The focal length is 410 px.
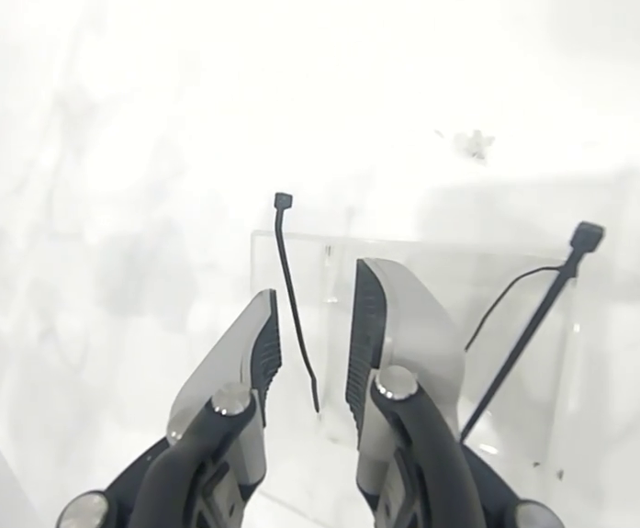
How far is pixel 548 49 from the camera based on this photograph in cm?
12.3

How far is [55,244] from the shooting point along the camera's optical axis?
0.29m

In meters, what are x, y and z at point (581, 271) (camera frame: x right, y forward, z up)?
(0.075, 0.119, -0.003)

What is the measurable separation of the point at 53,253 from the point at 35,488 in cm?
21.5

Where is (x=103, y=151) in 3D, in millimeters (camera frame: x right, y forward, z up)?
(-133, 251, 67)

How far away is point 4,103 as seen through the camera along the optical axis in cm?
32.1

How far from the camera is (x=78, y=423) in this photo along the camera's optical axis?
0.935 feet

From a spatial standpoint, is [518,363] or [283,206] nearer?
[518,363]

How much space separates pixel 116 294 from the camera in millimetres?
250

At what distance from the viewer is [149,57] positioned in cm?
22.3

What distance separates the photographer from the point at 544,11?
12.3 centimetres

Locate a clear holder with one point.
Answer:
[555,387]

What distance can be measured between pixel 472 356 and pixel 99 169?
239mm

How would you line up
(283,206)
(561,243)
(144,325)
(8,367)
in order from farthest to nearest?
1. (8,367)
2. (144,325)
3. (283,206)
4. (561,243)

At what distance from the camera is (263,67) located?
0.592 ft

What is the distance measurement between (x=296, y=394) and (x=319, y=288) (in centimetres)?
4.9

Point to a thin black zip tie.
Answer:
(294, 298)

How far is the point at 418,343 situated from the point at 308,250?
3.52 inches
